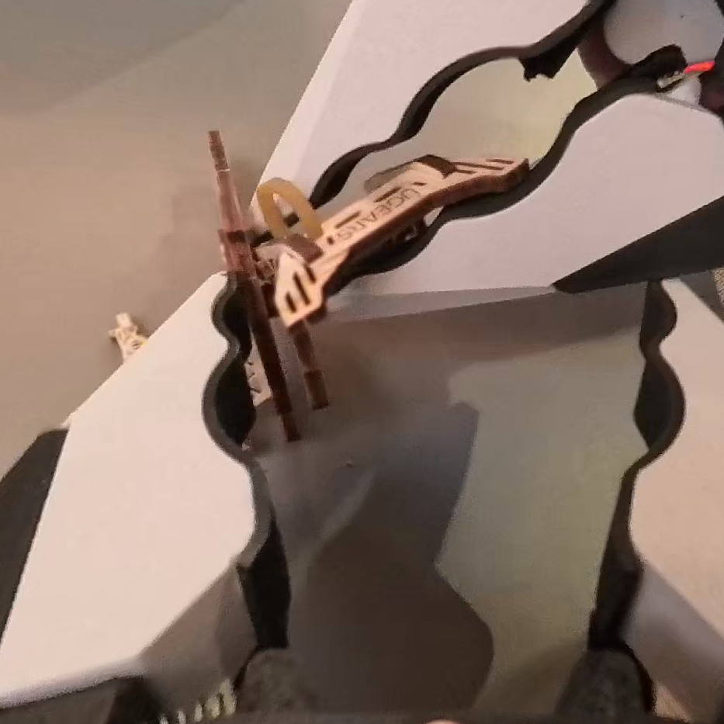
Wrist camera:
From the viewpoint of this photo, the spot at pixel <376, 39> is 11.2 cm away.
In the real scene, the spot at pixel <185, 594> and the spot at pixel <448, 622> are separated by 10.3 cm, point to point.
The depth of the spot at pixel <448, 622> is 15.6 cm.
The spot at pixel <248, 116> sits 21.8 cm from the camera.
Measured from the camera, the spot at pixel <282, 91> is 22.5 cm away.
Looking through the camera, the spot at pixel <469, 451> is about 17.5 cm away.
Looking through the camera, the spot at pixel <218, 559> is about 7.3 cm away.
